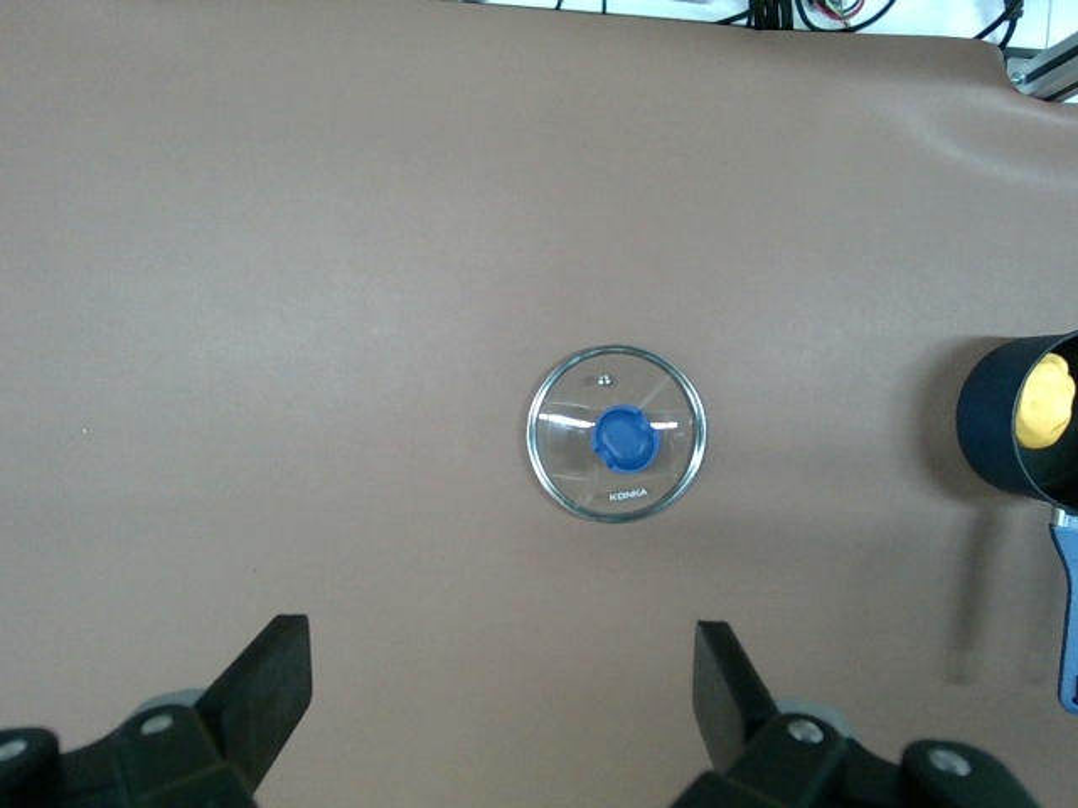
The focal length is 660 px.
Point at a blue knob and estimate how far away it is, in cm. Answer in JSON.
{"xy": [627, 441], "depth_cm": 58.4}
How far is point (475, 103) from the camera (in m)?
0.62
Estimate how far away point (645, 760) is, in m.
0.65
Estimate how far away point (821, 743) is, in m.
0.10
